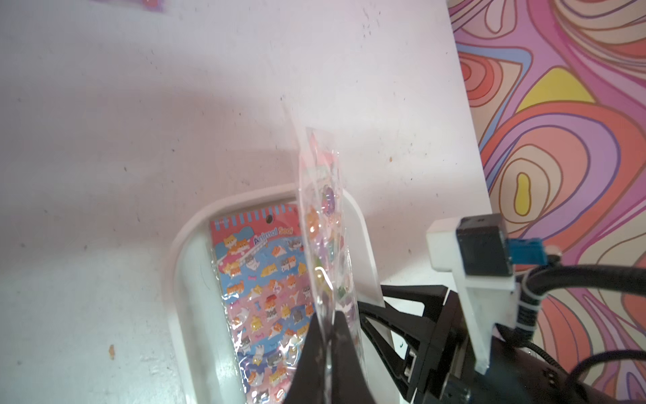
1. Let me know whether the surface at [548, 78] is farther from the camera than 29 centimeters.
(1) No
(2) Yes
(2) Yes
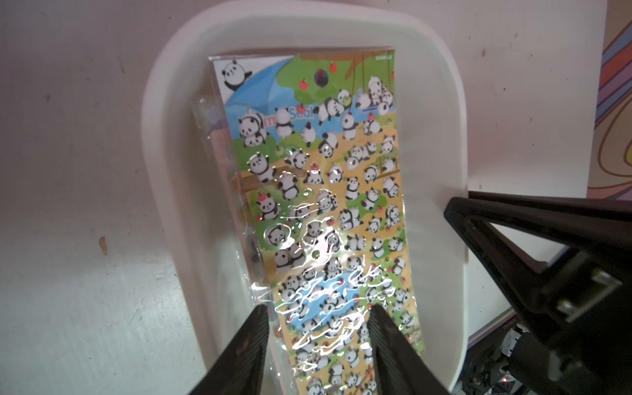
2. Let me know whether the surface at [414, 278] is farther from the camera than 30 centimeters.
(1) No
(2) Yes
(1) No
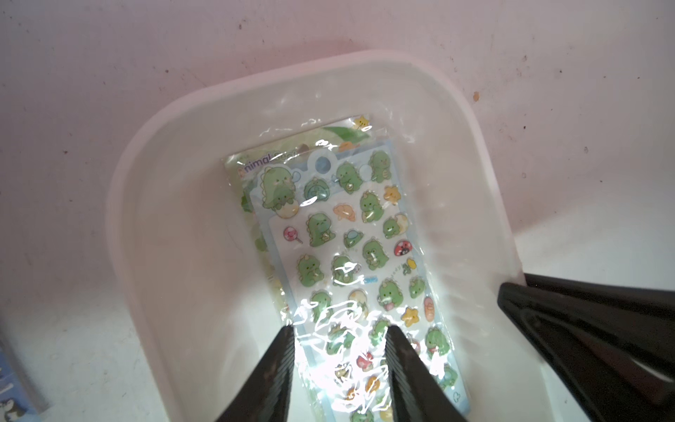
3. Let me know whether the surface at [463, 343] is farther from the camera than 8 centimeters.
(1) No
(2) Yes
(2) Yes
